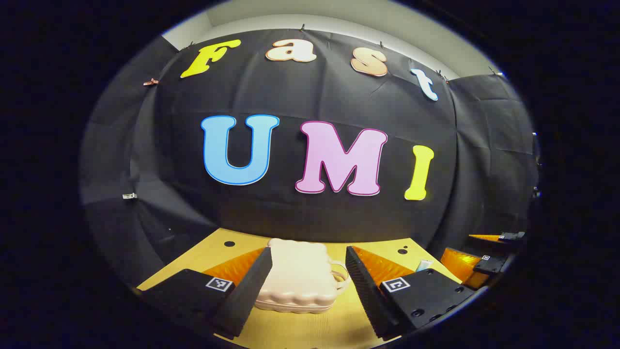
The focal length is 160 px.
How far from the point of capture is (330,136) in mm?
577

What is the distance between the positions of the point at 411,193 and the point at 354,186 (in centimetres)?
31.4

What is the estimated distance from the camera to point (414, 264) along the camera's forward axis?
47.0cm

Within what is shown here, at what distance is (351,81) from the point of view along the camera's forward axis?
554 mm

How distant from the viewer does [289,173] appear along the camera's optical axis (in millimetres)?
595

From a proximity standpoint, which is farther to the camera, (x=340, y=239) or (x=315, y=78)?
(x=340, y=239)

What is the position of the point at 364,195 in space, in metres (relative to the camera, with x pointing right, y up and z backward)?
(0.231, -0.085, -0.618)

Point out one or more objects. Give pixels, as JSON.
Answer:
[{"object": "closed pink suitcase", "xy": [300, 278]}]

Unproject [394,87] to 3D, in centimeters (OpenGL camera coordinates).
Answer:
(43.0, 51.3, -57.4)

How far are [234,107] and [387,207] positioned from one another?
0.83m

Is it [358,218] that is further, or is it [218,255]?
[358,218]

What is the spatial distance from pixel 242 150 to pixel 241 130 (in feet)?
0.30

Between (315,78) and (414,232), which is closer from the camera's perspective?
(315,78)

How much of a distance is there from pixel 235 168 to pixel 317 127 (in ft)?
1.21

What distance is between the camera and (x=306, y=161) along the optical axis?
584mm

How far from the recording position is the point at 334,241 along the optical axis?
2.291 feet

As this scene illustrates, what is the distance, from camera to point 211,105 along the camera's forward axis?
506 millimetres

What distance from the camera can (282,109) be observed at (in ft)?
1.80
